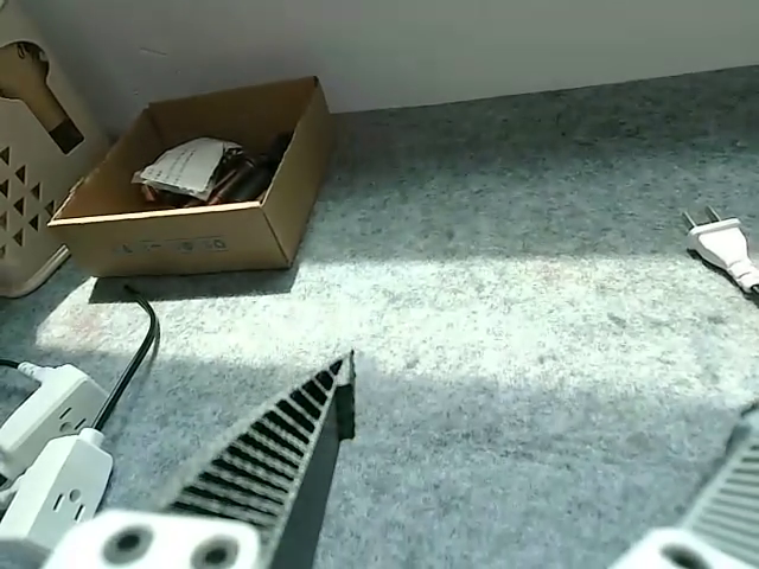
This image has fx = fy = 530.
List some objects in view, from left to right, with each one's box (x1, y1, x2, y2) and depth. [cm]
beige plastic basket: [0, 0, 107, 298]; 37.9 cm
white power plug: [0, 363, 108, 490]; 25.9 cm
white power plug: [0, 428, 113, 562]; 22.8 cm
white power plug: [44, 511, 264, 569]; 7.2 cm
cardboard box: [49, 77, 333, 276]; 32.2 cm
black cable: [93, 286, 159, 431]; 31.2 cm
white power plug: [683, 207, 759, 293]; 25.6 cm

